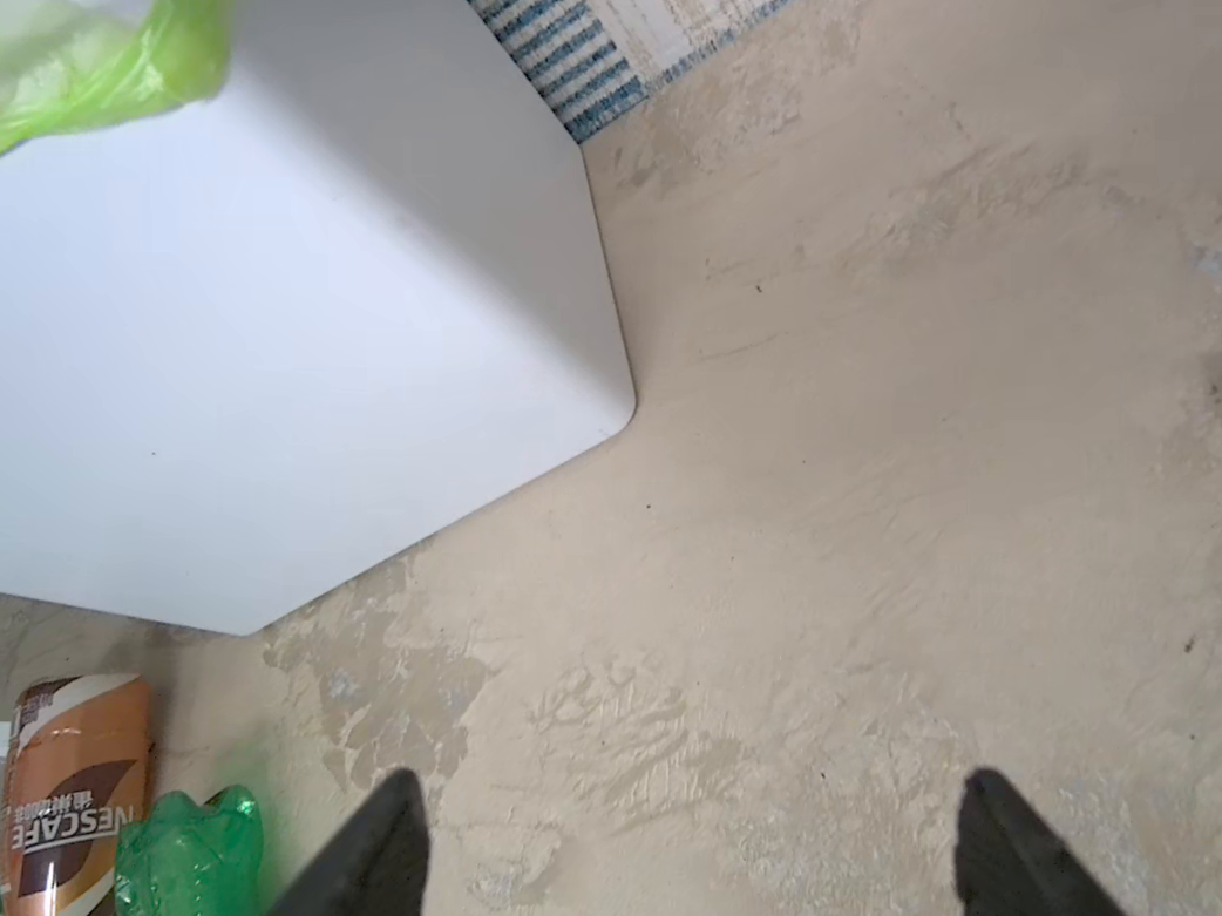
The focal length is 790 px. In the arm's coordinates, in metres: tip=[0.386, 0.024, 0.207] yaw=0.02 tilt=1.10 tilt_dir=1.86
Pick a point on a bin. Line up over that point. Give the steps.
Bin: pixel (128, 324)
Spot straight below the gripper: (985, 883)
Offset right in the picture ≈ -0.194 m
Offset up in the picture ≈ 0.139 m
Picture right, in the arm's axes = (cos(yaw), sin(yaw)) = (cos(0.02), sin(0.02)) = (1.000, 0.020)
Picture up, in the arm's axes = (-sin(yaw), cos(yaw)) = (-0.020, 1.000)
Move = offset right × picture right + offset up × picture up = -0.194 × (1.000, 0.020) + 0.139 × (-0.020, 1.000) = (-0.197, 0.135) m
Goal = tip + move = (0.386, 0.024) + (-0.197, 0.135) = (0.189, 0.159) m
Distance to move = √((-0.197)² + 0.135²) = 0.239 m
Lined up before moving (within 0.02 m)? 0.239 ≥ 0.02, so no
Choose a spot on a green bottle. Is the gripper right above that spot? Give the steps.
Green bottle: pixel (190, 889)
Spot straight below the gripper: (985, 883)
Offset right in the picture ≈ -0.308 m
Offset up in the picture ≈ 0.004 m
Picture right, in the arm's axes = (cos(yaw), sin(yaw)) = (cos(0.02), sin(0.02)) = (1.000, 0.020)
Picture up, in the arm's axes = (-sin(yaw), cos(yaw)) = (-0.020, 1.000)
Move = offset right × picture right + offset up × picture up = -0.308 × (1.000, 0.020) + 0.004 × (-0.020, 1.000) = (-0.308, -0.002) m
Goal = tip + move = (0.386, 0.024) + (-0.308, -0.002) = (0.078, 0.022) m
Distance to move = √((-0.308)² + (-0.002)²) = 0.308 m
Lined up (within 0.02 m)? 0.308 ≥ 0.02, so no
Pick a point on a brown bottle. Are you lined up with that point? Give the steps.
Brown bottle: pixel (73, 860)
Spot straight below the gripper: (985, 883)
Offset right in the picture ≈ -0.408 m
Offset up in the picture ≈ 0.017 m
Picture right, in the arm's axes = (cos(yaw), sin(yaw)) = (cos(0.02), sin(0.02)) = (1.000, 0.020)
Picture up, in the arm's axes = (-sin(yaw), cos(yaw)) = (-0.020, 1.000)
Move = offset right × picture right + offset up × picture up = -0.408 × (1.000, 0.020) + 0.017 × (-0.020, 1.000) = (-0.408, 0.009) m
Goal = tip + move = (0.386, 0.024) + (-0.408, 0.009) = (-0.022, 0.033) m
Distance to move = √((-0.408)² + 0.009²) = 0.408 m
Lined up (within 0.02 m)? 0.408 ≥ 0.02, so no
